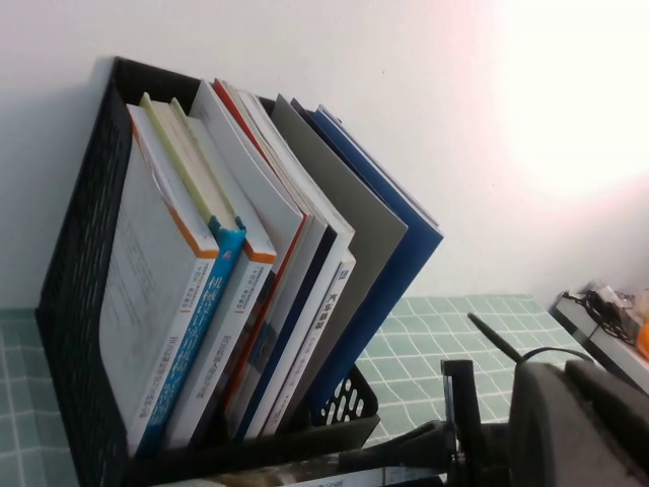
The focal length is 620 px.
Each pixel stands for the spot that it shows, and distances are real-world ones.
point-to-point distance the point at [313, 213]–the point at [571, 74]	0.568 m.
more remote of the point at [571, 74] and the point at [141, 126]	The point at [571, 74].
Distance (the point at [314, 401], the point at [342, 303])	0.105 m.
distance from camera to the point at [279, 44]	0.576 m.
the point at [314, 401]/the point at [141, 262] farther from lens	The point at [314, 401].
